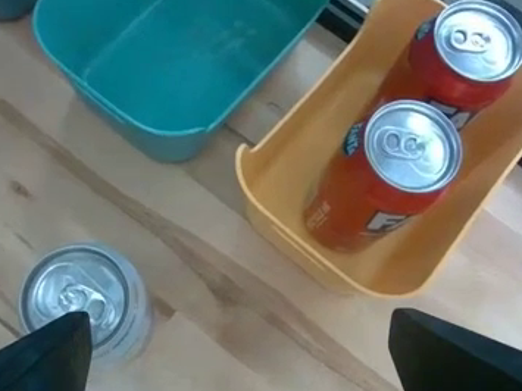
- Horizontal direction for moving the orange bin at pixel (280,166) to the red soda can at pixel (391,171)? (left/right)
Format: JSON
- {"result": "right"}
- is the silver can at pixel (84,280) down or up from the teal bin at pixel (166,56) in the photo? one word answer
Format: JSON
- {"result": "down"}
- Tell me which way the teal bin at pixel (166,56) should move sideways to be centred in the frame. Format: JSON
- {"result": "right"}
- Going by the photo, to move the silver can at pixel (84,280) to where the red soda can at pixel (391,171) is, would you go right or left? Format: JSON
- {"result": "right"}
- depth check: moving the silver can at pixel (84,280) to the orange bin at pixel (280,166), does it go closer to the camera or farther from it? Format: JSON
- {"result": "farther"}
- If the robot picked up the red soda can at pixel (391,171) and carried it to the orange bin at pixel (280,166), would that object end up farther from the camera or closer to it than where it started? Format: JSON
- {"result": "farther"}
- To place the orange bin at pixel (280,166) at the teal bin at pixel (166,56), would a person move it down or up in the picture? Format: JSON
- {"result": "up"}
